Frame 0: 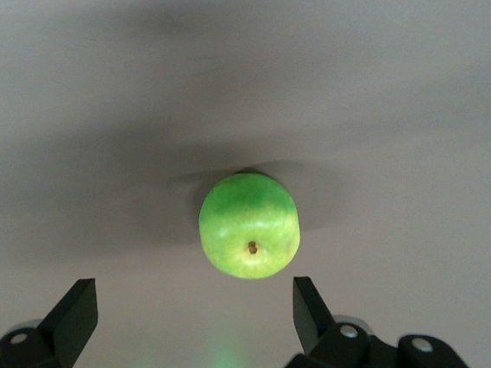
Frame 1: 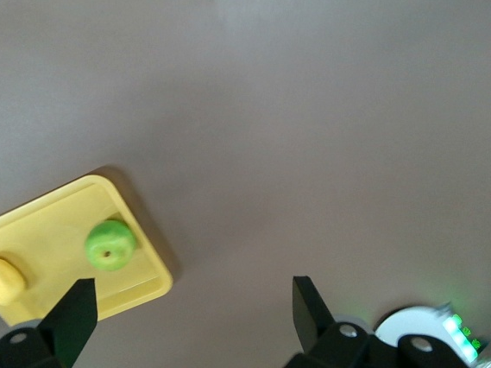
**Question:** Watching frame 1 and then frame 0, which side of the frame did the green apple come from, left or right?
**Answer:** left

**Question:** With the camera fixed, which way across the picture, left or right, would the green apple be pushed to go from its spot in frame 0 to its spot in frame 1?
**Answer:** left

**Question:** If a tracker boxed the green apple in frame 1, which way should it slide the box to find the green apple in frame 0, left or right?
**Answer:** right

